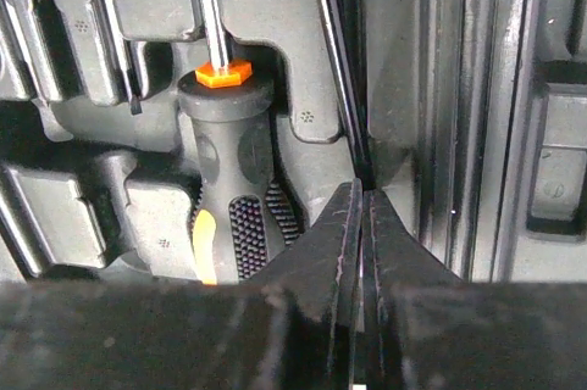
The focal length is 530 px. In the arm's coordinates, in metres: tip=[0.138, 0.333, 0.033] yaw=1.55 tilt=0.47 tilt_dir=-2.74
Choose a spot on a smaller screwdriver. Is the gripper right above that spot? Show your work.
Smaller screwdriver: at (217, 150)
Going straight down, the gripper lands at: (360, 199)
Error right in the image ≈ -0.036 m
Error up in the image ≈ 0.017 m
Image right, in the arm's axes = (cos(yaw), sin(yaw)) = (cos(1.55), sin(1.55)) = (0.021, 1.000)
Image up, in the arm's axes = (-sin(yaw), cos(yaw)) = (-1.000, 0.021)
Move = error right × image right + error up × image up = -0.036 × (0.021, 1.000) + 0.017 × (-1.000, 0.021) = (-0.018, -0.036) m
Target = tip + move = (0.138, 0.333) + (-0.018, -0.036) = (0.120, 0.297) m
Distance to move = √((-0.018)² + (-0.036)²) = 0.040 m
Lined up (within 0.02 m)? 0.040 ≥ 0.02, so no
